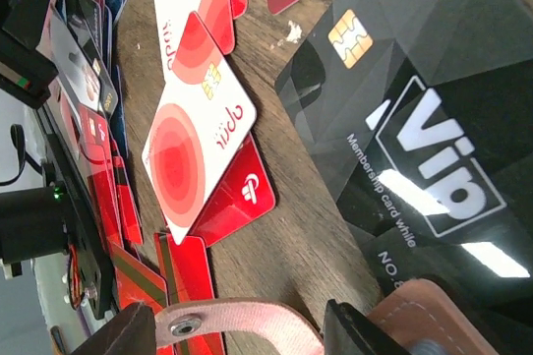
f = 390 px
Along the direction of approach, how far does the black VIP card near <413, 92> lie ahead of the tips, in cm?
0.7 centimeters ahead.
is it lined up with the black VIP card near <413, 92> within 3 centimeters or not
Reply YES or NO.
NO
